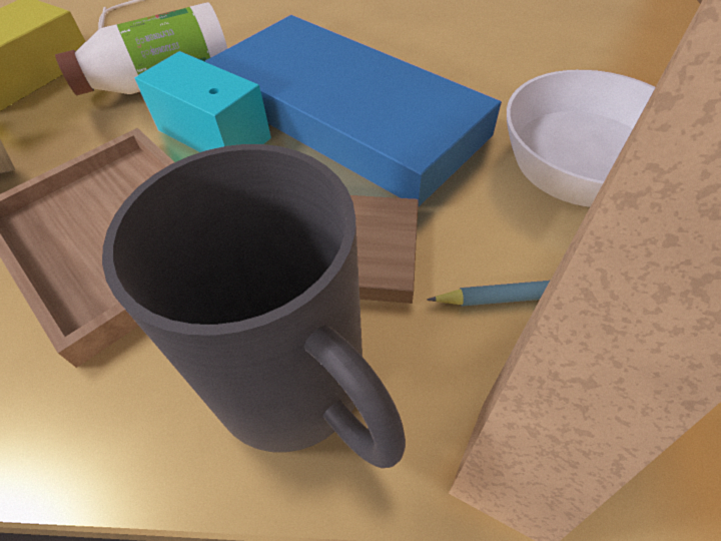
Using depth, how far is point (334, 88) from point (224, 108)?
79 millimetres
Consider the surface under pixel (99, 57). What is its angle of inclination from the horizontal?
52 deg
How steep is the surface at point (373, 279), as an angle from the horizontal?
0 deg
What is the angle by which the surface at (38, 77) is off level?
90 deg
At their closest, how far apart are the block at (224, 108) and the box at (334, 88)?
10 millimetres
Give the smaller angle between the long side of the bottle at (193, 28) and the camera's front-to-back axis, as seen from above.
65 deg
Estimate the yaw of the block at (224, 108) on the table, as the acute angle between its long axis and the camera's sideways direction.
35 deg
